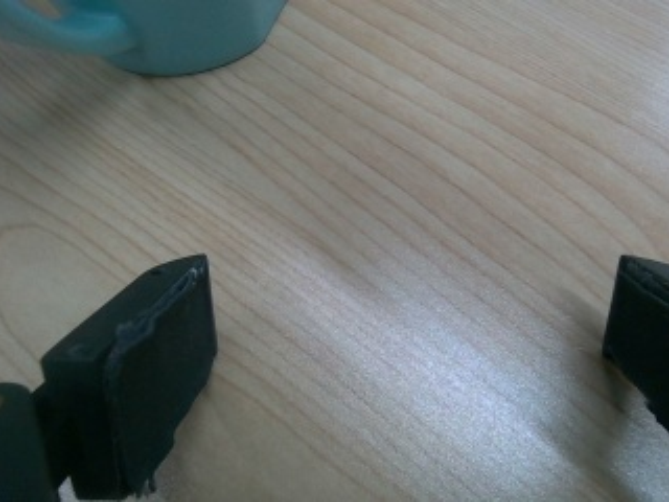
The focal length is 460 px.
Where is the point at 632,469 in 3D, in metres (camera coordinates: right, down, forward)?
(0.059, 0.043, 0.084)

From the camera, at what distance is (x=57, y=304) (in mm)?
110

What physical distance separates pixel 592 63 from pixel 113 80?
5.90 inches

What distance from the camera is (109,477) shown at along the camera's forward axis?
0.064 meters

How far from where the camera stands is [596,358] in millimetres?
95

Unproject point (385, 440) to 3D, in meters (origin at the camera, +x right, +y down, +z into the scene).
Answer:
(0.010, 0.038, 0.091)

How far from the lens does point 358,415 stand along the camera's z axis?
93 millimetres

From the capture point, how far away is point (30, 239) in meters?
0.119

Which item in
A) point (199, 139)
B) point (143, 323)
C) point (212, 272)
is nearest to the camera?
point (143, 323)

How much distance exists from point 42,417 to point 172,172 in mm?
79

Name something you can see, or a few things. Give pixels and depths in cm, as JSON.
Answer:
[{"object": "cup", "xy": [178, 32], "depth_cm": 13.0}]

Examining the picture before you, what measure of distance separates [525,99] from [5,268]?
147mm

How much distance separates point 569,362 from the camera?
9.5 cm

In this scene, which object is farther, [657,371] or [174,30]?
[174,30]

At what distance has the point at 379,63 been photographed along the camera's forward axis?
0.142 m

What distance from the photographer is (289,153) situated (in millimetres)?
127

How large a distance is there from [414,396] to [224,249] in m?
0.057

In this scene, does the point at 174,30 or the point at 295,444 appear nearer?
the point at 295,444
